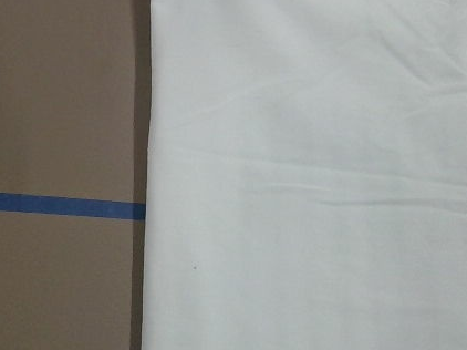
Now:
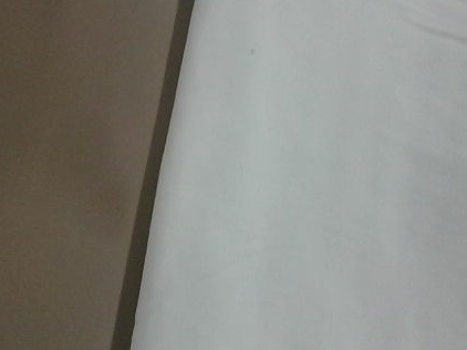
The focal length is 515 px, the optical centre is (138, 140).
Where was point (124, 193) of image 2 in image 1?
out of view
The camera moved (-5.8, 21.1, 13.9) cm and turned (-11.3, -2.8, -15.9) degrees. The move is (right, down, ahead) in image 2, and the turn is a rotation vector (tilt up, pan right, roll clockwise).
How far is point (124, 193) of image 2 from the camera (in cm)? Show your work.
Same point in image 1: out of view, so can't triangulate
Depth by eye: about 18.5 cm
